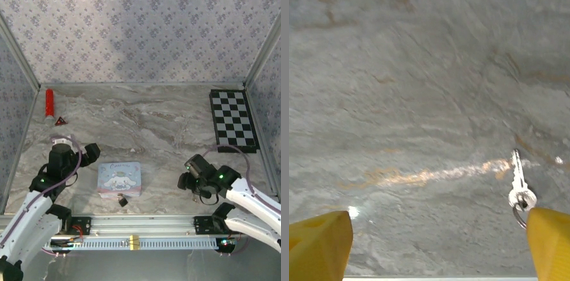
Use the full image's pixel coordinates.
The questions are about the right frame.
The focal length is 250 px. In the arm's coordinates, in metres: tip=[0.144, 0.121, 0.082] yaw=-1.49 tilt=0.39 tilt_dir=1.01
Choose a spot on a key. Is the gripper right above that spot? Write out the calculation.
Key: pixel (517, 180)
Going straight down, the gripper lands at: (472, 162)
Offset right in the picture ≈ 0.027 m
Offset up in the picture ≈ -0.009 m
Picture right, in the arm's axes = (cos(yaw), sin(yaw)) = (cos(-1.49), sin(-1.49)) = (0.081, -0.997)
Picture up, in the arm's axes = (-sin(yaw), cos(yaw)) = (0.997, 0.081)
Move = offset right × picture right + offset up × picture up = 0.027 × (0.081, -0.997) + (-0.009) × (0.997, 0.081) = (-0.007, -0.028) m
Goal = tip + move = (0.144, 0.121) + (-0.007, -0.028) = (0.137, 0.093) m
Distance to move = √((-0.007)² + (-0.028)²) = 0.029 m
Lined up (within 0.02 m)? 0.029 ≥ 0.02, so no
